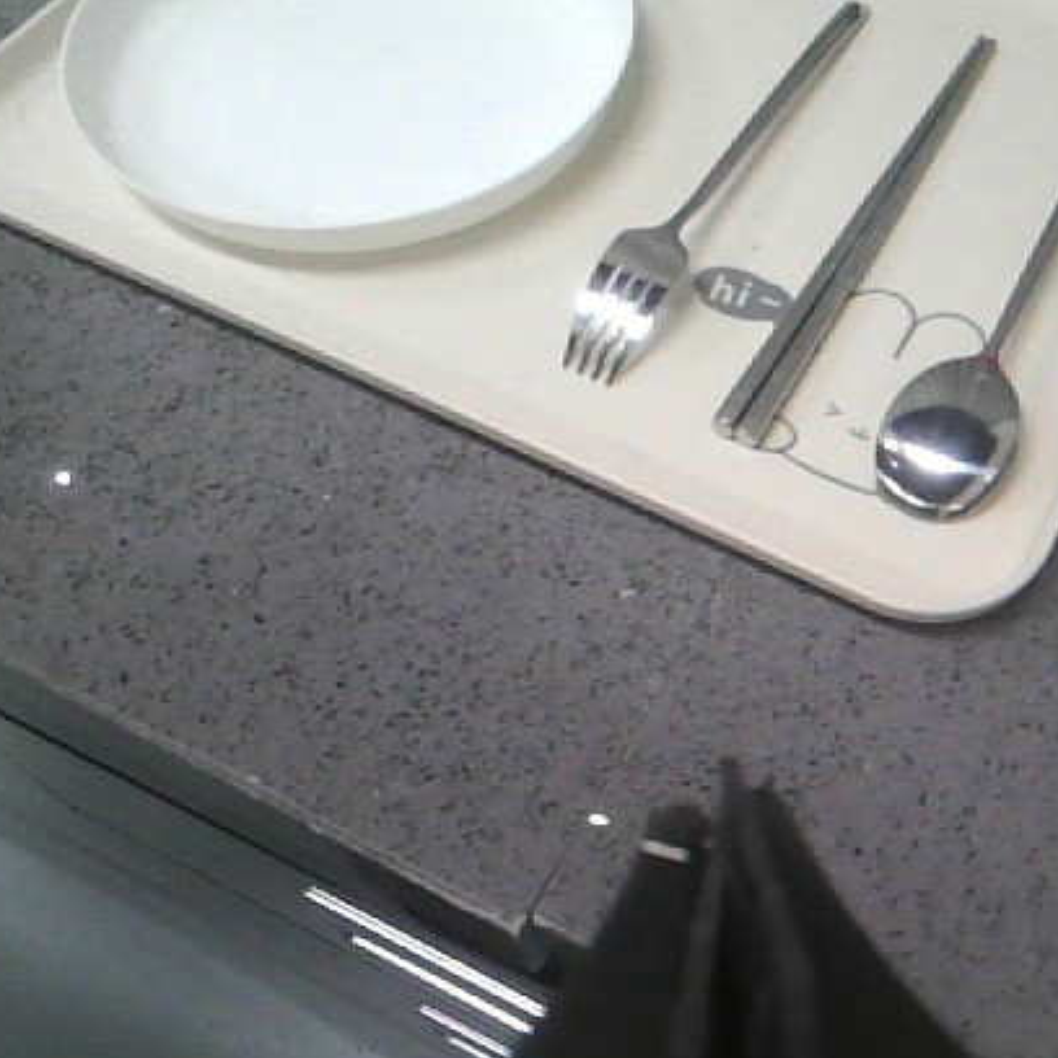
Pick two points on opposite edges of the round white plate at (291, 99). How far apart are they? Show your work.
True span: about 17.2 cm
Opposite edges: (68, 103), (608, 103)
Span in pixels = 608 - 68 = 540 px
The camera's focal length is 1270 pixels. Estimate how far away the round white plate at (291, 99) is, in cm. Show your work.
Depth = focal length * true span / span in pixels = 1270 * 17.2 / 540 = 40.5 cm
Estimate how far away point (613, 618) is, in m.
0.329
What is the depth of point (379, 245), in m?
0.385
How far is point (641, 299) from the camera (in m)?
0.370
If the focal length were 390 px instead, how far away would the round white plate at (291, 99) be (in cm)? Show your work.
Depth = focal length * true span / span in pixels = 390 * 17.2 / 540 = 12.4 cm
